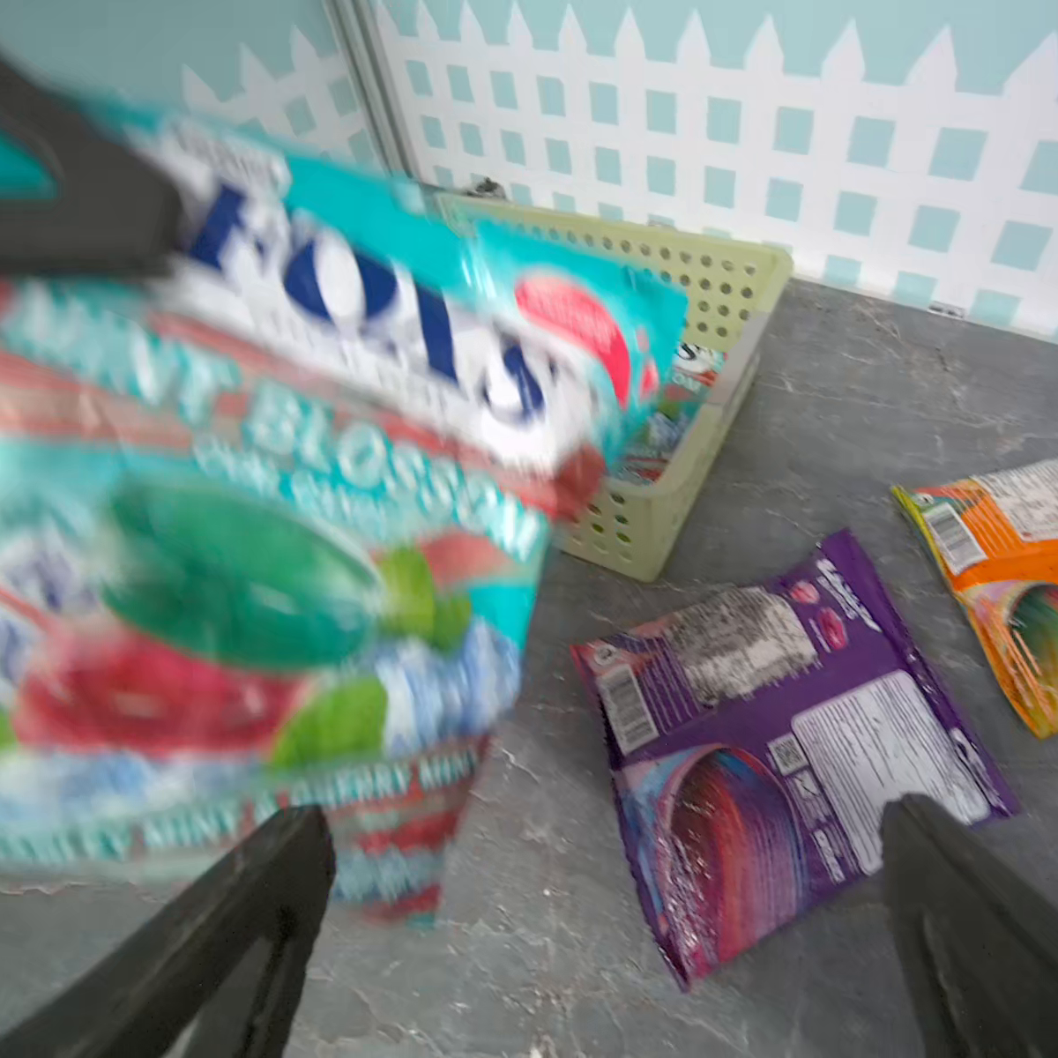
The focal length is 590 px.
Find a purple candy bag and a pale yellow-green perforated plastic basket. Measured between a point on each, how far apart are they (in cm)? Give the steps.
Purple candy bag: at (783, 718), depth ≈ 25.8 cm
Pale yellow-green perforated plastic basket: at (730, 273), depth ≈ 40.0 cm
Offset across the image ≈ 23.4 cm
Depth offset = 40.0 − 25.8 = 14.2 cm
Total distance = √(offset across the image² + depth offset²) = √(23.4² + 14.2²) = 27.4 cm
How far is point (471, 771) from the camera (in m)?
0.14
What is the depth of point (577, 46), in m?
0.53
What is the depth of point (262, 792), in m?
0.11
